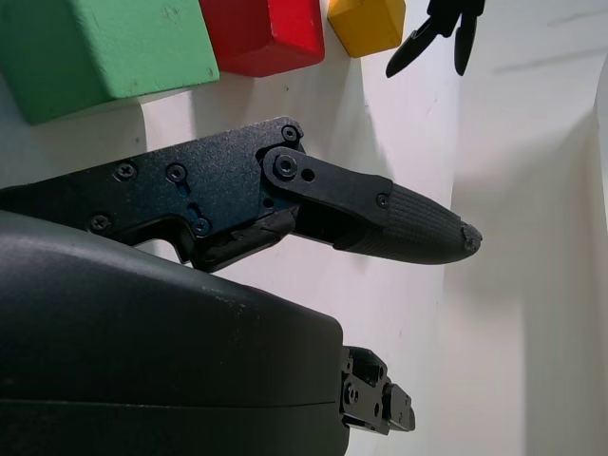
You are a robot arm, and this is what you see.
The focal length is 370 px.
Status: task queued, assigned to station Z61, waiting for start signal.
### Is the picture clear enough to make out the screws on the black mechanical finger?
Yes, the finger is in fairly good focus and its screws can be seen clearly.

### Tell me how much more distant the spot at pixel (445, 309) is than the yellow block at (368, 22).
333 millimetres

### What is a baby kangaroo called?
A joey

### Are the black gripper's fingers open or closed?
They look open

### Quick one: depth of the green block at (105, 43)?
96 millimetres

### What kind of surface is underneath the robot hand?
It is a plain, pale, whitish surface.

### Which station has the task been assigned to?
The task has been assigned to station Z61.

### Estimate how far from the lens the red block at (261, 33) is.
158 millimetres

